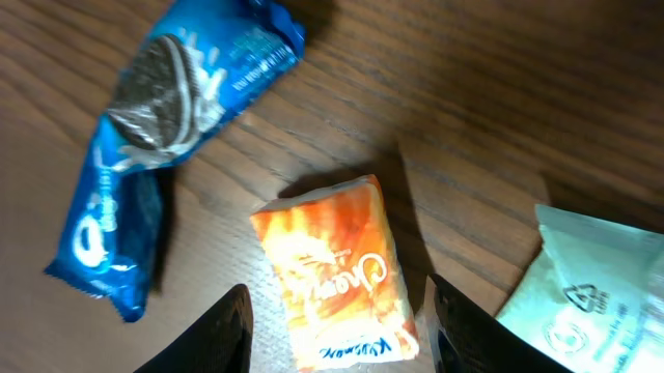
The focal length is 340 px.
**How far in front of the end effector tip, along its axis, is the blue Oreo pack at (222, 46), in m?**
0.062 m

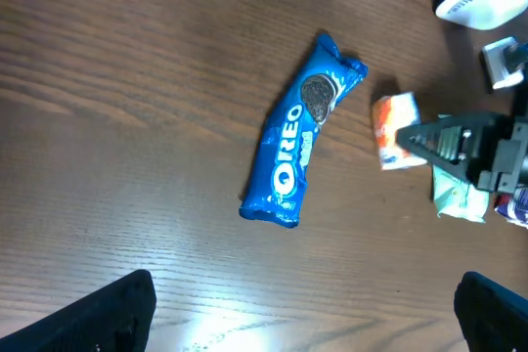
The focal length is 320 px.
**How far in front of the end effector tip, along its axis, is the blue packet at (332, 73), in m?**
0.244 m

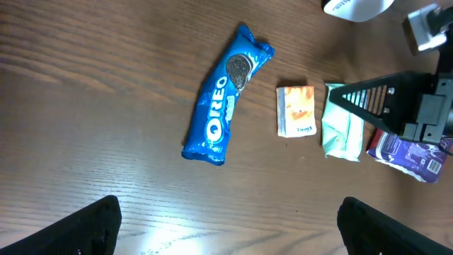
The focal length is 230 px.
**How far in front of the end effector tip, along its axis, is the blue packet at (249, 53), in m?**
0.245 m

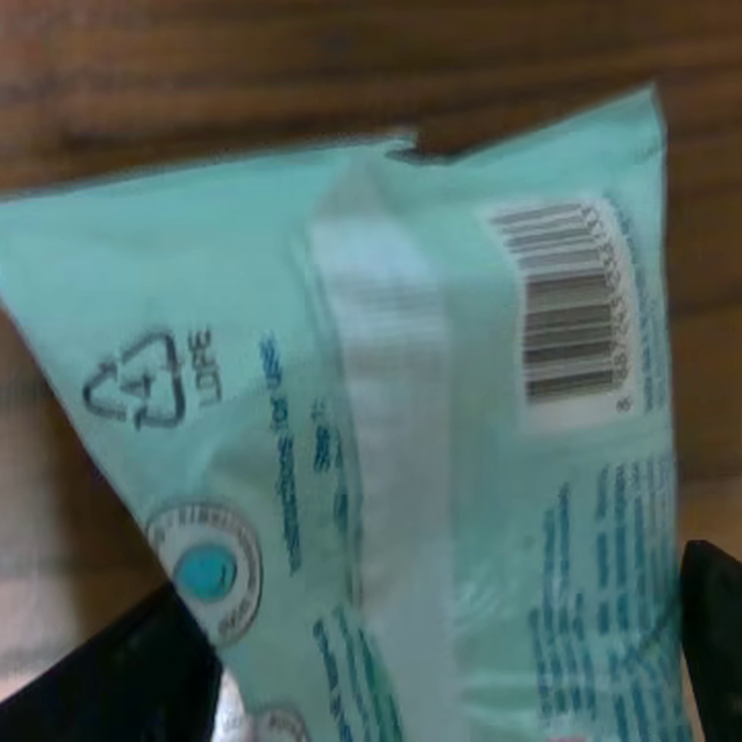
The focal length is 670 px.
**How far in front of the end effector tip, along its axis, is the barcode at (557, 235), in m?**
0.008 m

